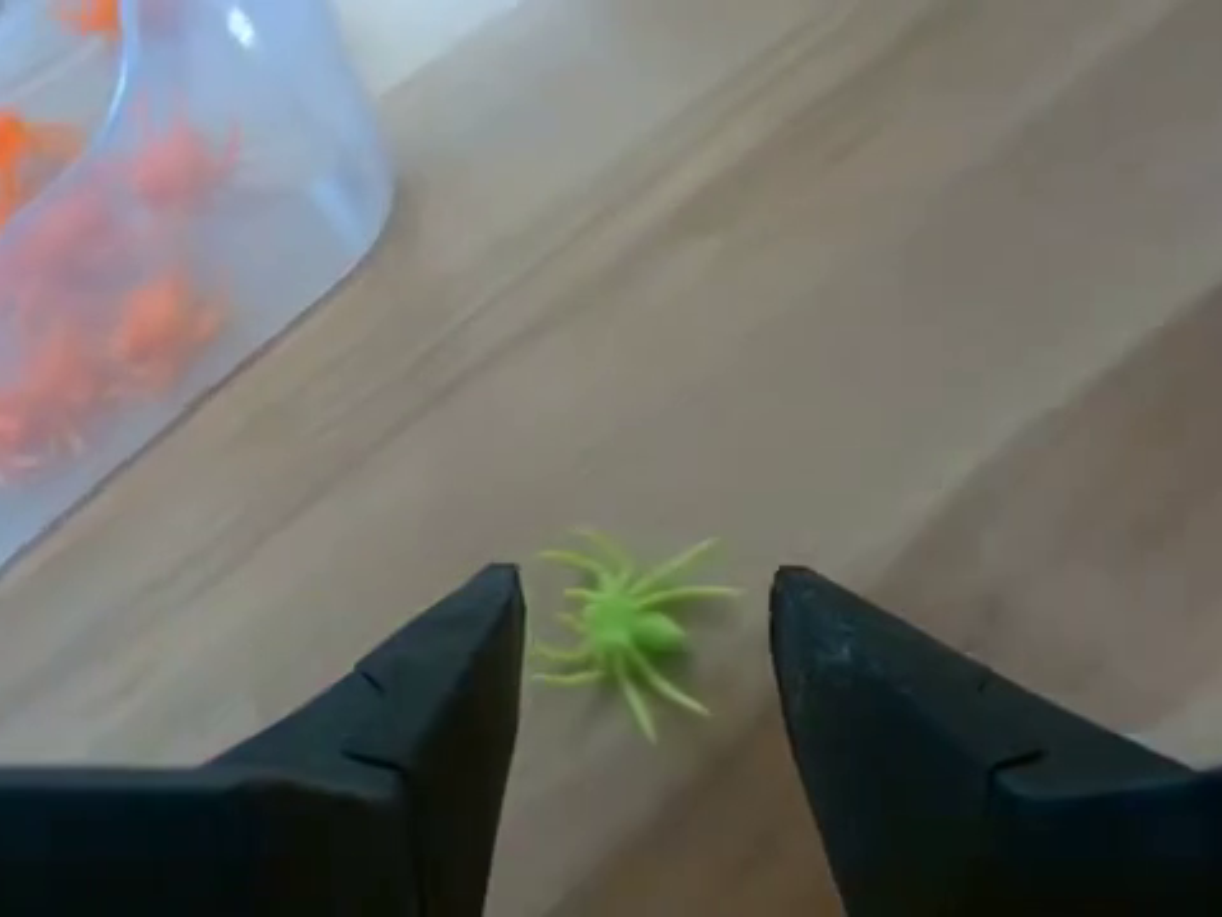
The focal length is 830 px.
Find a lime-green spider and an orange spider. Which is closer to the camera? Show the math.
Lime-green spider: at (630, 632), depth ≈ 13.4 cm
Orange spider: at (171, 322), depth ≈ 16.5 cm
Depths: 13.4 < 16.5
Closer to the camera: lime-green spider
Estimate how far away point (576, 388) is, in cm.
14.8
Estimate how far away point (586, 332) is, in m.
0.151
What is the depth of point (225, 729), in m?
0.141
